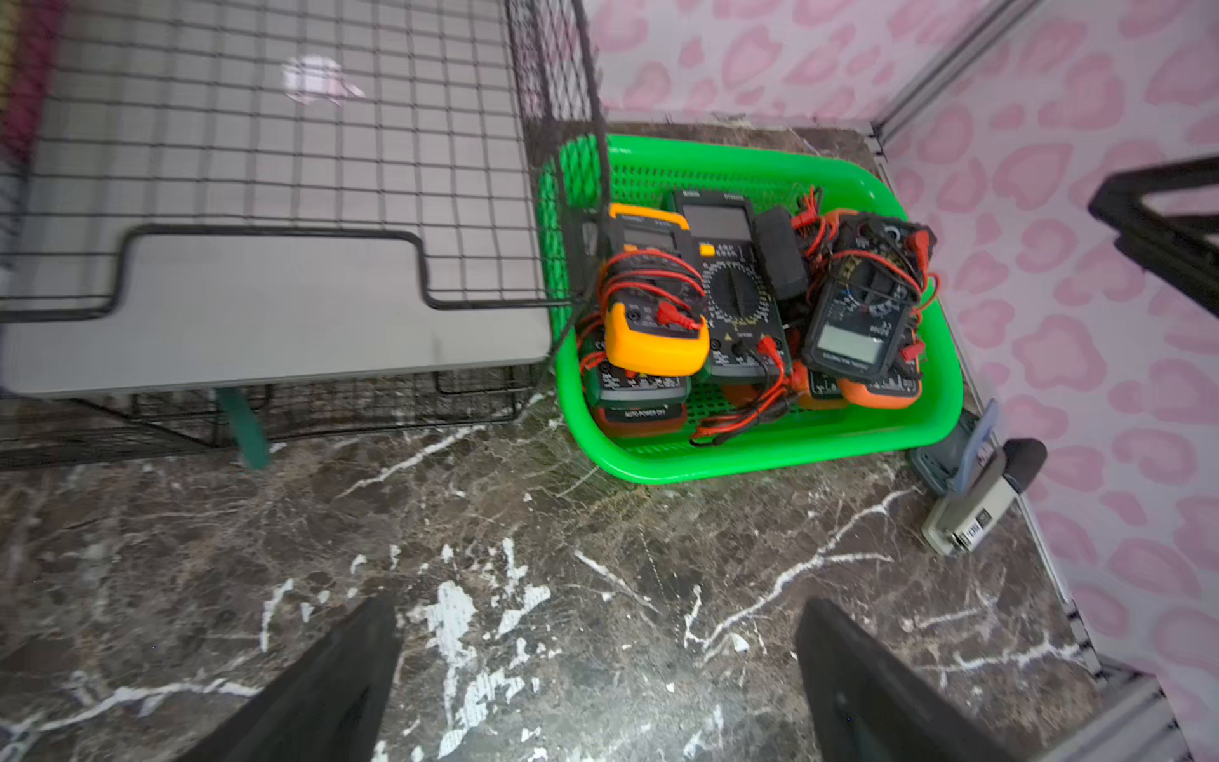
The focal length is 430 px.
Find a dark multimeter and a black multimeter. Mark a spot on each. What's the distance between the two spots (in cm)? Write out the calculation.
Dark multimeter: pixel (743, 310), depth: about 34.9 cm
Black multimeter: pixel (861, 315), depth: about 33.6 cm
Difference in the image plane: about 8.9 cm
Depth difference = 34.9 - 33.6 = 1.3 cm
Total distance = sqrt(difference in the image plane^2 + depth difference^2) = sqrt(8.9^2 + 1.3^2) = 9.0 cm
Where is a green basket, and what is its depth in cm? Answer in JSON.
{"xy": [654, 165], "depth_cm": 37.0}
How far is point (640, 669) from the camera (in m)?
0.342
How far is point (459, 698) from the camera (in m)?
0.305
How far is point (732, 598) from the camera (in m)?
0.378
